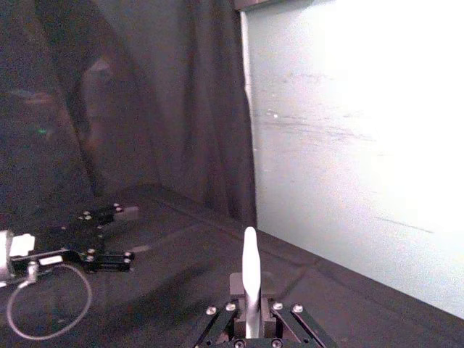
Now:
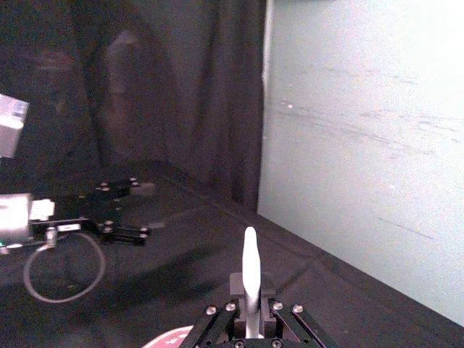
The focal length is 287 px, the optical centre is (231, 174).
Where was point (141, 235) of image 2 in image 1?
[124, 261]
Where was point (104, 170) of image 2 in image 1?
[98, 198]
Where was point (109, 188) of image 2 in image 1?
[91, 217]
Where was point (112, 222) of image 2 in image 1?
[94, 250]
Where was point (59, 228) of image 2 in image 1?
[41, 261]
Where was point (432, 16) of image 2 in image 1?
[398, 14]
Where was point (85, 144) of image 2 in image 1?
[75, 174]
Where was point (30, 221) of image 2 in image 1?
[10, 258]
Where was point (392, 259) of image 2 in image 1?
[395, 258]
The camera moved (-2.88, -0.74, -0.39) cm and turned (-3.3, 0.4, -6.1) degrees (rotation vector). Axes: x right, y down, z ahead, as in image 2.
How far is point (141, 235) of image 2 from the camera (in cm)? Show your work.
In image 1: (124, 261)
Lens distortion: small
Corrected for the turn = (124, 261) rotated by (3.3, -0.4, 6.1) degrees = (116, 232)
Shift in x = 116 − 141 = -25 px
Pixels from centre = 116 − 231 = -115 px
Depth = (focal length × move right − pixels from centre × move ahead) / shift = (287 × (-2.88) − (-115) × (-0.39)) / (-25) = (-826.56 − 44.85) / (-25) = -871.41 / (-25) = 34.9 cm
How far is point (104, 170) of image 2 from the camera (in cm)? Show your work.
In image 1: (98, 198)
Lens distortion: small
Corrected for the turn = (98, 198) rotated by (3.3, -0.4, 6.1) degrees = (95, 167)
Shift in x = 95 − 104 = -9 px, too small to triangulate
Depth ≈ 80.8 cm
